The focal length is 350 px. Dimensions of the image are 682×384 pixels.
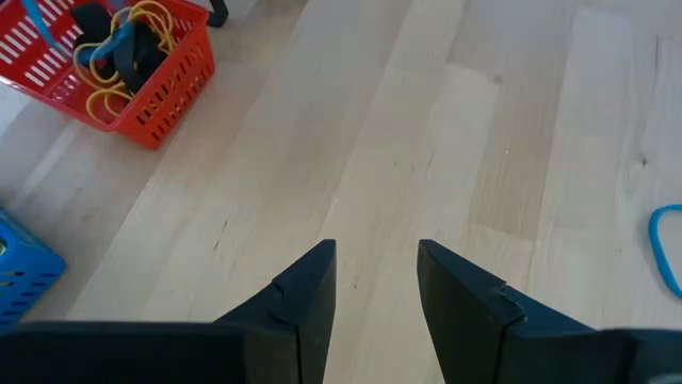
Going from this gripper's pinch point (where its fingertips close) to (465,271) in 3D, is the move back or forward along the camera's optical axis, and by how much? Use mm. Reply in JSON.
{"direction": "back", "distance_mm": 28}

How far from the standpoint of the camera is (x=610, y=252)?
8.99 inches

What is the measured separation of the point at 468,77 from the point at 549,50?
0.251 feet

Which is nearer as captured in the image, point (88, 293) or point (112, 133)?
point (88, 293)

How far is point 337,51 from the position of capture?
0.987 feet

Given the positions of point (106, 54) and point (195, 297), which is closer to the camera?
point (195, 297)

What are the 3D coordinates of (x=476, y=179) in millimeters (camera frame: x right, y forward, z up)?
(97, 252, 11)

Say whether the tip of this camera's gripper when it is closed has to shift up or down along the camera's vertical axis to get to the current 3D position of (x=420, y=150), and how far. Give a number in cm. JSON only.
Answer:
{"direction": "up", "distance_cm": 5.3}

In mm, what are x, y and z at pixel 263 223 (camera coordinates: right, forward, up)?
(-58, 247, -20)

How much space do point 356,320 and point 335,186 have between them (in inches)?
3.72

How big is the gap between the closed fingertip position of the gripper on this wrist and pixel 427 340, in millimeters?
134

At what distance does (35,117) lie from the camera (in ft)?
0.952

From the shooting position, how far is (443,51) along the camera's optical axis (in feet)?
0.969

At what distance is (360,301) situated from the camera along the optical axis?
225 mm

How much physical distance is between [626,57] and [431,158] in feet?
0.633

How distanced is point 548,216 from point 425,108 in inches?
4.72

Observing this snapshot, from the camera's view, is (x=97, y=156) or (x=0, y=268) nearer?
(x=0, y=268)

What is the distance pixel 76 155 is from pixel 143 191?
71 millimetres

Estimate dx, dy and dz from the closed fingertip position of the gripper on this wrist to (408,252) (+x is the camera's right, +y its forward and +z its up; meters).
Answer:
(0.034, 0.125, -0.020)

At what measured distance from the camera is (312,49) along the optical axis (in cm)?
30.3

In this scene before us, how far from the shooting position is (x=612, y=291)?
0.220m

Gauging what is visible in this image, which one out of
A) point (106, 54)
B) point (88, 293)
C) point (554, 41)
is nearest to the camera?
point (88, 293)

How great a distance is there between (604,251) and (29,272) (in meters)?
0.371

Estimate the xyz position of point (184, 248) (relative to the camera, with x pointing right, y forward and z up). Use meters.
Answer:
(-0.113, 0.243, -0.037)

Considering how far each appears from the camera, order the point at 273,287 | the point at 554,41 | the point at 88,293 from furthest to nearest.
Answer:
the point at 554,41
the point at 88,293
the point at 273,287

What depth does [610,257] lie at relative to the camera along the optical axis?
0.746 ft

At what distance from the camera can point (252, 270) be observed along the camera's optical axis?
23.5 centimetres
